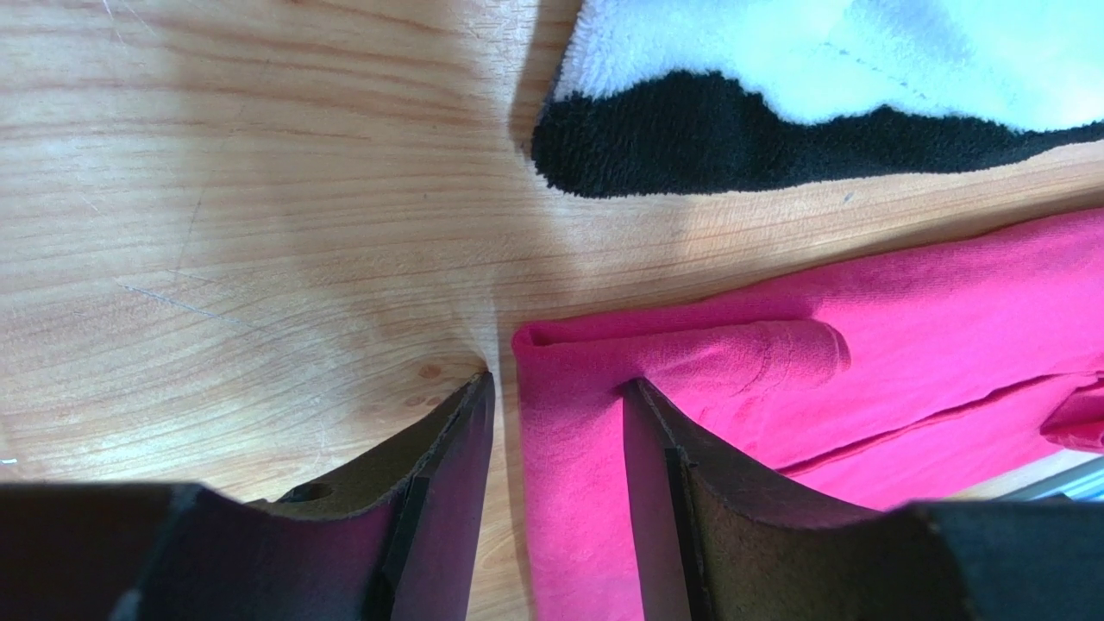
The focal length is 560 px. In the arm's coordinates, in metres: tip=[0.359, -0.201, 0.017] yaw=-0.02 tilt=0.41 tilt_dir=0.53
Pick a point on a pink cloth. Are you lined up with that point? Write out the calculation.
Pink cloth: pixel (883, 369)
Where the gripper would land: (555, 383)
Offset right in the picture ≈ 0.133 m
Offset up in the picture ≈ -0.038 m, after correcting for the viewing angle (in raw pixels, the point is above the landing spot)
Picture right, in the arm's axes = (cos(yaw), sin(yaw)) = (cos(-0.02), sin(-0.02)) = (1.000, -0.020)
Picture up, in the arm's axes = (-sin(yaw), cos(yaw)) = (0.020, 1.000)
Move = offset right × picture right + offset up × picture up = 0.133 × (1.000, -0.020) + (-0.038) × (0.020, 1.000) = (0.132, -0.041) m
Goal = tip + move = (0.359, -0.201) + (0.132, -0.041) = (0.491, -0.242) m
Length of the move = √(0.132² + (-0.041)²) = 0.138 m
Lined up (within 0.02 m)? 0.138 ≥ 0.02, so no
